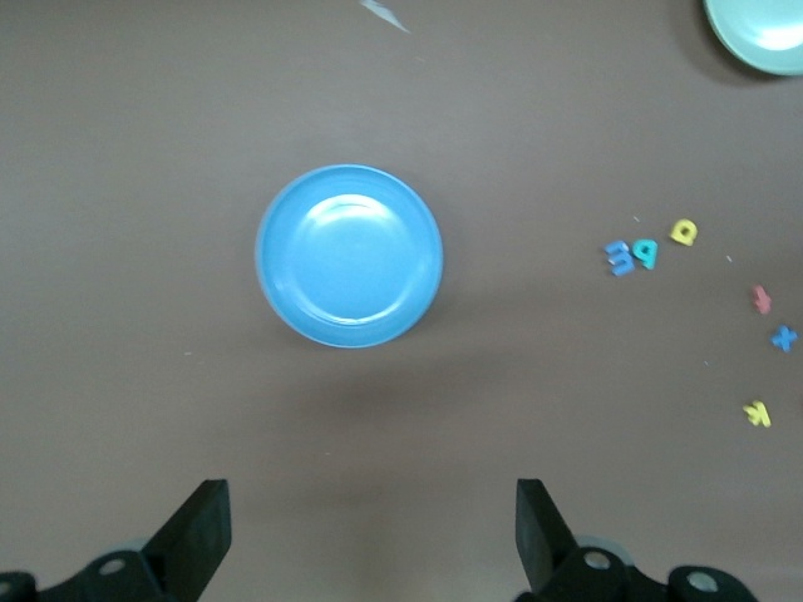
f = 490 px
How about the blue plate located at (349, 251), does it exceed 40 cm across?
=> no
what depth is the blue plate located at (349, 251) at
Measure in centimetres. Reply in plain English.
=> Along the camera's viewing axis, the blue plate located at (349, 251) is 53.7 cm out.
